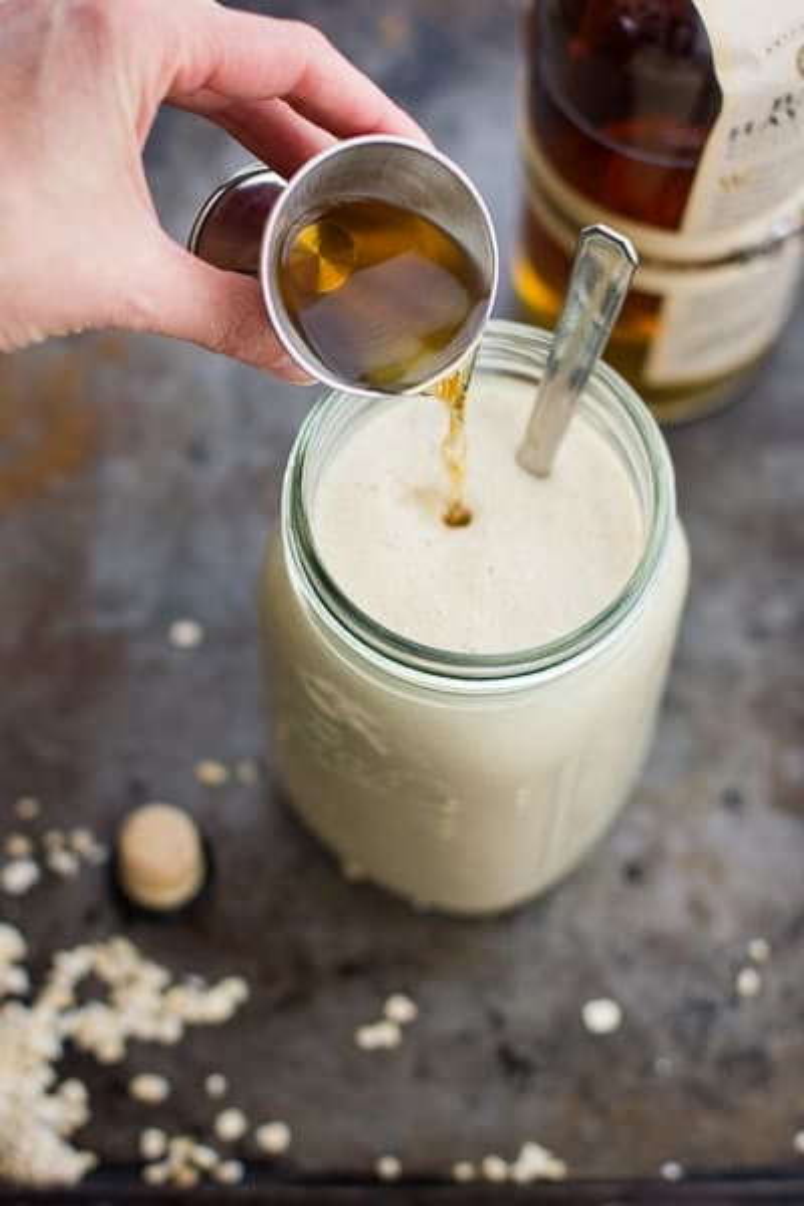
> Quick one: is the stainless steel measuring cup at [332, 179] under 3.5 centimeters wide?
no
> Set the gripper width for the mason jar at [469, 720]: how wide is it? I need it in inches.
About 3.8 inches, judging by the image.
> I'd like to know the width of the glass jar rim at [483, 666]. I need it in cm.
Looks like 8.4 centimeters.
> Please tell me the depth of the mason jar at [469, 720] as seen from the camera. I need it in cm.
Around 57.1 centimeters.
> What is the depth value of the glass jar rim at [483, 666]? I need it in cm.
It's roughly 54.1 centimeters from the lens.
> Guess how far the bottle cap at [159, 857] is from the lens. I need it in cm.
The camera is 66.5 centimeters from the bottle cap at [159, 857].
